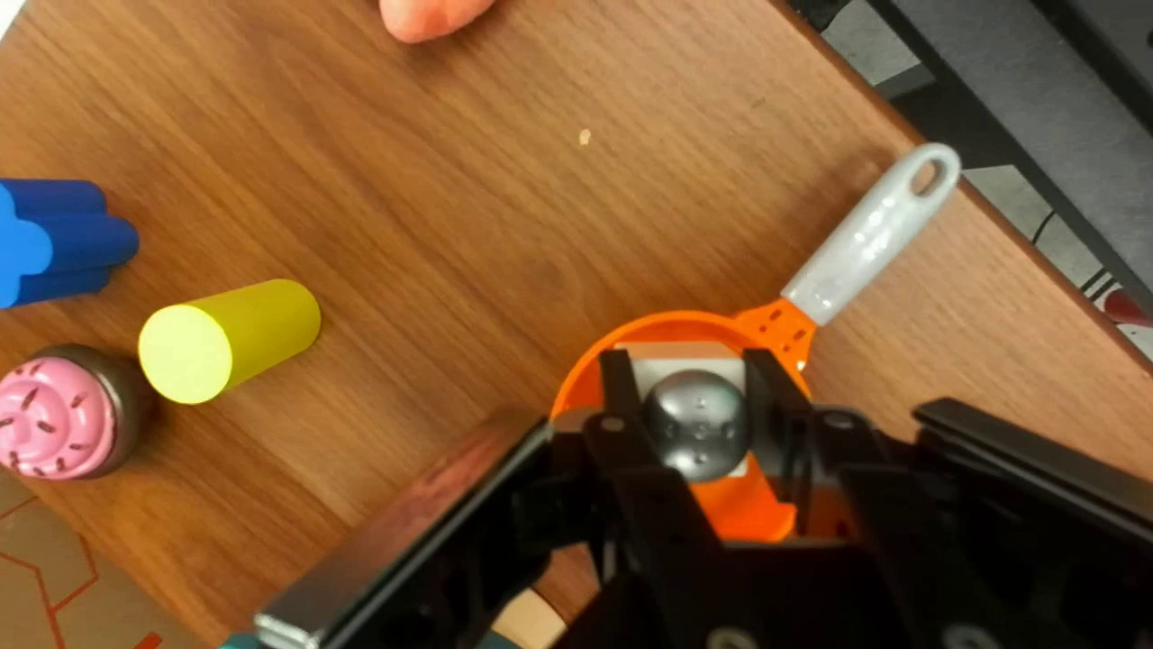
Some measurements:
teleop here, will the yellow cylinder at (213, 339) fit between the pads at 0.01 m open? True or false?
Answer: false
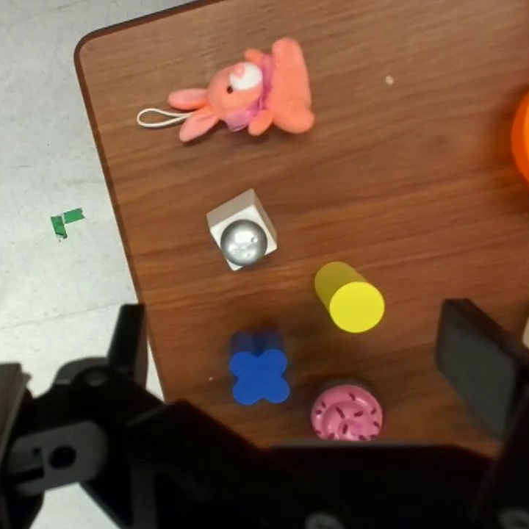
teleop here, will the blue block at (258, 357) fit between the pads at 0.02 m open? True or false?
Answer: false
